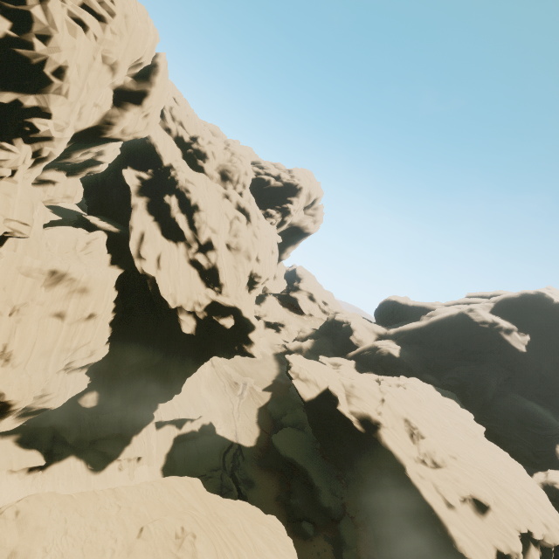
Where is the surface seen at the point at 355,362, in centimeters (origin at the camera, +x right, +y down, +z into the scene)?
(1714, 1892, 6341)

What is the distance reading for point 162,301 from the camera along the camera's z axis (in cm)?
3338

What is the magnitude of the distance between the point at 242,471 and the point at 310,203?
62108mm

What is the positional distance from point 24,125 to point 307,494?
50.5 m

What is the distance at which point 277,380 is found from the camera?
66.8 m

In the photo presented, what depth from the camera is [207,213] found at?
4050 centimetres

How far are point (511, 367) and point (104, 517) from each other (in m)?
70.8

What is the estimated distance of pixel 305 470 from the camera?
42.1 m

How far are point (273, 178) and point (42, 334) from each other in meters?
51.9

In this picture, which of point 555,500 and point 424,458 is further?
point 555,500

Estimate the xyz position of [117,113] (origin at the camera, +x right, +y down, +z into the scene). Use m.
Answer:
(-14.71, -15.03, 25.38)

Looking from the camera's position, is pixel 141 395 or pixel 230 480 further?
pixel 230 480

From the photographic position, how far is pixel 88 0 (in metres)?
19.1

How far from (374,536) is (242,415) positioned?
97.8 feet

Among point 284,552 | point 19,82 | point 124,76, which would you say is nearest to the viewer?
point 19,82

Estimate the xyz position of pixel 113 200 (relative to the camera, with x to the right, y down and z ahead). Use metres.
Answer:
(-23.63, -11.29, 39.91)

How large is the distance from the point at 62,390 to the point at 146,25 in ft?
110

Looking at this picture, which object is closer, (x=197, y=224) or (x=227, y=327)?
(x=227, y=327)

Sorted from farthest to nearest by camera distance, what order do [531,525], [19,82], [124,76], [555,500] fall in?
[555,500]
[531,525]
[124,76]
[19,82]

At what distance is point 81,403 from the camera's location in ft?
94.9

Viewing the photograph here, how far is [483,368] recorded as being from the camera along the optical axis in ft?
185

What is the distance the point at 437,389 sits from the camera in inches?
2013

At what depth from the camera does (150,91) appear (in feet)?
87.5
